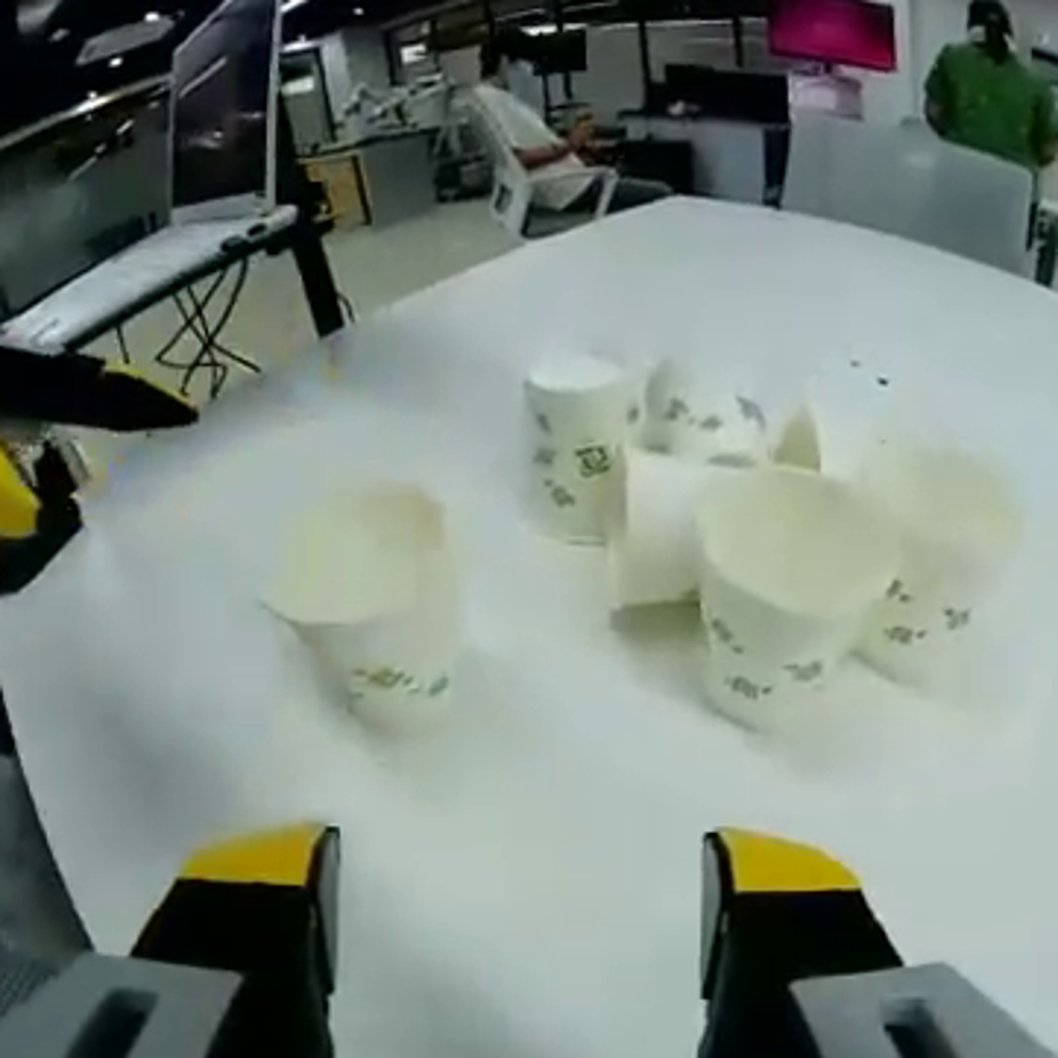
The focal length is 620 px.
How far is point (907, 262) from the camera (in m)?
0.682
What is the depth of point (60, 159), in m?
3.398
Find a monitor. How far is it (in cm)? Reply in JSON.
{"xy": [224, 89], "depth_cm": 42.2}
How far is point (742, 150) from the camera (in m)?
2.999
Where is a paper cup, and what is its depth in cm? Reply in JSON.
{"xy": [367, 587], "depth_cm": 20.5}
